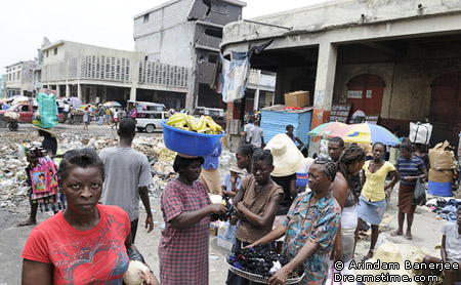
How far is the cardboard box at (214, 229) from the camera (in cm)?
508.6
